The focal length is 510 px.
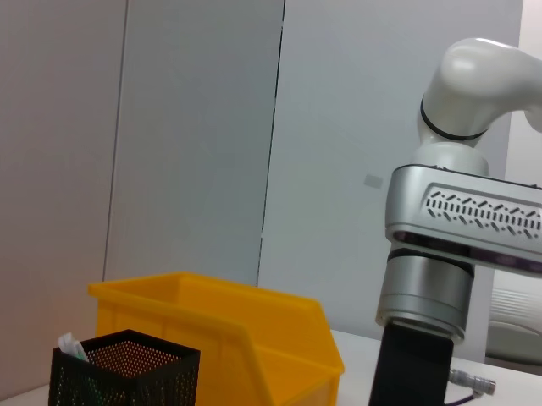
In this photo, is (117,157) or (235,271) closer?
(117,157)

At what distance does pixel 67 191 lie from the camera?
0.553 m

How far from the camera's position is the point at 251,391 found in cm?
40.6

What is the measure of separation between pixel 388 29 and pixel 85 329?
0.674 metres

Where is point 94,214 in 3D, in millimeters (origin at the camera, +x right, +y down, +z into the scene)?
(-195, 10, 590)

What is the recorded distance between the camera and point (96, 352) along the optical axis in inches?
14.84

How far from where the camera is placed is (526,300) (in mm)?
2424

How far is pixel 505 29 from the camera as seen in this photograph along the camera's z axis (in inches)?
32.19

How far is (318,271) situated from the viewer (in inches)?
36.88

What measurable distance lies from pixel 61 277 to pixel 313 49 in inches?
23.95

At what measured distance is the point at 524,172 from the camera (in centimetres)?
237.3

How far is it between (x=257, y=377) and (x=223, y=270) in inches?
18.22

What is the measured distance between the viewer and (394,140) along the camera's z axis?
884mm

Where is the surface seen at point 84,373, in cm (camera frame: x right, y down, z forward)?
(-11.4, 10.6, 32.9)

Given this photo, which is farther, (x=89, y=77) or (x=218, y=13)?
(x=218, y=13)

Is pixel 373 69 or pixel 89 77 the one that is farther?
pixel 373 69

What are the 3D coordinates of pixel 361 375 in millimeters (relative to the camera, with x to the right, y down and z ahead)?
(125, 221, 677)

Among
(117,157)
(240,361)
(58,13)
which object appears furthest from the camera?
(117,157)

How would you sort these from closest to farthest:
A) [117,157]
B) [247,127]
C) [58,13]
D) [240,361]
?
1. [240,361]
2. [58,13]
3. [117,157]
4. [247,127]

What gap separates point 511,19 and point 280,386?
668mm

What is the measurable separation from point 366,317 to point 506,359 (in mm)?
1758

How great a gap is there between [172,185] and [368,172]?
1.191ft

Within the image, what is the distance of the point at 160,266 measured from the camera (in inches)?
27.86
